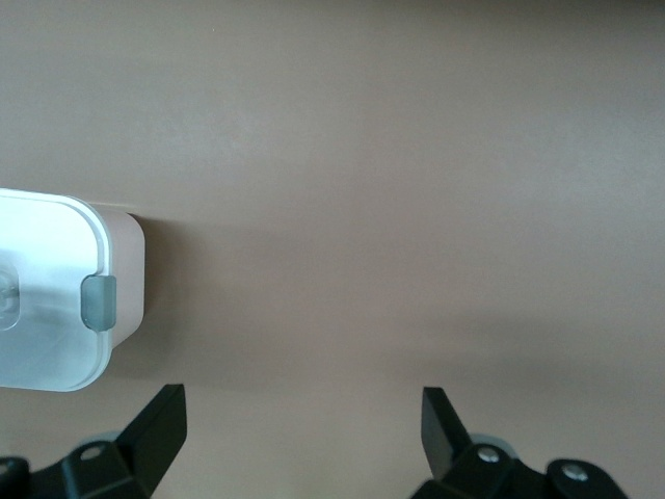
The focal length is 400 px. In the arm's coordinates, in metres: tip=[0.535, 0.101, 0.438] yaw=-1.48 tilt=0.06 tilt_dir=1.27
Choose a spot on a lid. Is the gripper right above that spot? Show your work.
Lid: pixel (56, 280)
Where the gripper would land: (342, 264)
Offset right in the image ≈ -0.325 m
Offset up in the image ≈ 0.002 m
Image right, in the arm's axes = (cos(yaw), sin(yaw)) = (cos(-1.48), sin(-1.48)) = (0.091, -0.996)
Image up, in the arm's axes = (-sin(yaw), cos(yaw)) = (0.996, 0.091)
Move = offset right × image right + offset up × image up = -0.325 × (0.091, -0.996) + 0.002 × (0.996, 0.091) = (-0.028, 0.324) m
Target = tip + move = (0.535, 0.101) + (-0.028, 0.324) = (0.507, 0.425) m
Distance to move = √((-0.028)² + 0.324²) = 0.325 m
Lined up (within 0.02 m)? 0.325 ≥ 0.02, so no
